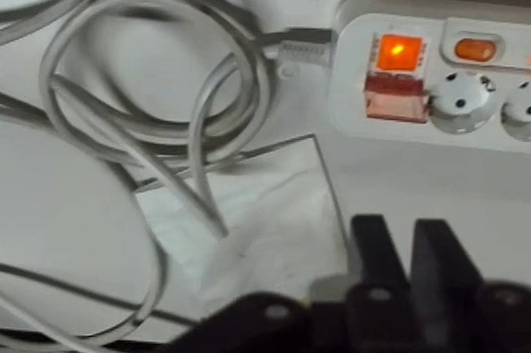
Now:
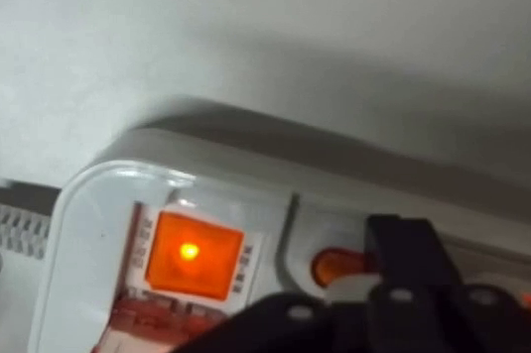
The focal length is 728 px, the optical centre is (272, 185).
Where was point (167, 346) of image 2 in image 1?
[390, 95]
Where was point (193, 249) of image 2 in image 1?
[398, 49]
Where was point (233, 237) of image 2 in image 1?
[417, 41]
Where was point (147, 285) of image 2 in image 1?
[378, 69]
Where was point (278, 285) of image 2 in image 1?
[440, 60]
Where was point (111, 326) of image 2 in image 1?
[366, 90]
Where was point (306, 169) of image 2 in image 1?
[442, 1]
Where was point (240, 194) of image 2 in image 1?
[421, 22]
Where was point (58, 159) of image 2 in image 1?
[311, 12]
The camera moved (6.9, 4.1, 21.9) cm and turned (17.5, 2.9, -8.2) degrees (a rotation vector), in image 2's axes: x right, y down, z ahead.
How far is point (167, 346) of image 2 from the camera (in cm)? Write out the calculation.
Match in image 1: (390, 95)
Lens distortion: small
Corrected for the turn = (390, 95) rotated by (-17.5, -2.9, 8.2) degrees = (349, 334)
Shift in x = 349 − 167 = 182 px
Pixels from centre = 349 − 272 = 77 px
Depth = (focal length × move right − pixels from centre × move ahead) ÷ shift = (728 × 6.9 − 77 × 21.9) ÷ 182 = (5023.2 − 1686.3) ÷ 182 = 3336.9 ÷ 182 = 18.3 cm
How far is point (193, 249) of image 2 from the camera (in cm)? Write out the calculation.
Match in image 1: (398, 49)
Lens distortion: small
Corrected for the turn = (398, 49) rotated by (-17.5, -2.9, 8.2) degrees = (361, 289)
Shift in x = 361 − 193 = 168 px
Pixels from centre = 361 − 272 = 89 px
Depth = (focal length × move right − pixels from centre × move ahead) ÷ shift = (728 × 6.9 − 89 × 21.9) ÷ 168 = (5023.2 − 1949.1) ÷ 168 = 3074.1 ÷ 168 = 18.3 cm
